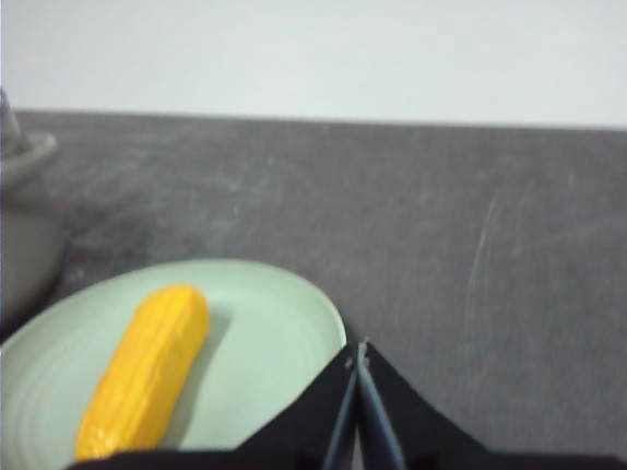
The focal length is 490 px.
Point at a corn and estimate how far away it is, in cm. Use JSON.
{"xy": [148, 366], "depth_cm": 25.5}
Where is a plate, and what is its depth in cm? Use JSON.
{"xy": [273, 328], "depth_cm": 33.0}
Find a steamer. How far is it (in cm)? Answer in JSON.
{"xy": [22, 220], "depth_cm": 30.9}
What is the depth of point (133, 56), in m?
0.772
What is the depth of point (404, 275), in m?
0.393
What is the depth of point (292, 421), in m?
0.088
